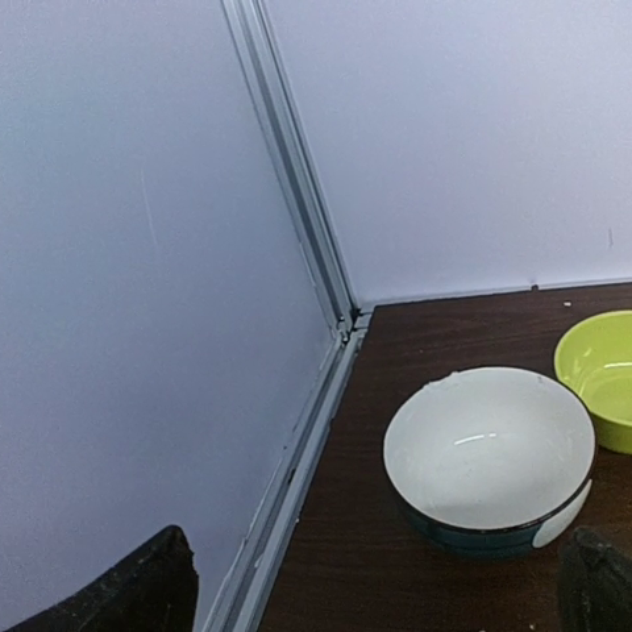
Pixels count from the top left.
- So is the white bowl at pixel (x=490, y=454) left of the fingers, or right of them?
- right
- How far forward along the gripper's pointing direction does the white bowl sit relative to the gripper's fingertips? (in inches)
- 5.5 in
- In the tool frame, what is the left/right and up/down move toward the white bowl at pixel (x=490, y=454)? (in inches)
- right 2.8 in, then down 3.5 in
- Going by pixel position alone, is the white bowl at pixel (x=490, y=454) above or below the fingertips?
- above
